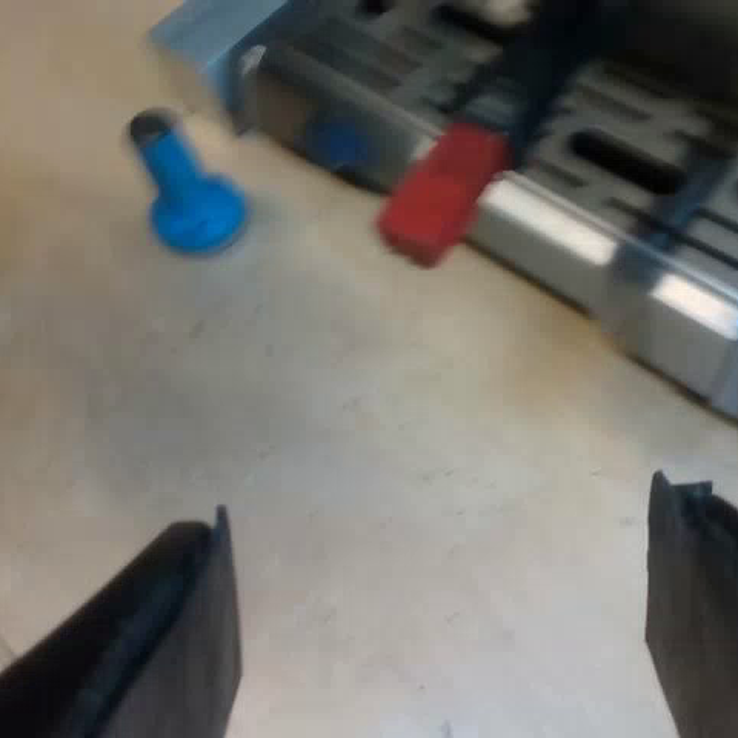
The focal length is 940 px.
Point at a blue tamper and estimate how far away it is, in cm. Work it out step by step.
Pixel: (189, 192)
Edges: (132, 144), (229, 245)
Span in the image = √((229 - 132)² + (245 - 144)²) = 140 px
Real span ≈ 7.1 cm
Depth = focal length · real span / span in the image = 940 · 7.1 / 140 = 47.7 cm
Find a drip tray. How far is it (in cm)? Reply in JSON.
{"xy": [651, 231], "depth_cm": 39.5}
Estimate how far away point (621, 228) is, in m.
0.397
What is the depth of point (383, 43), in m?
0.480
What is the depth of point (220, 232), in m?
0.489
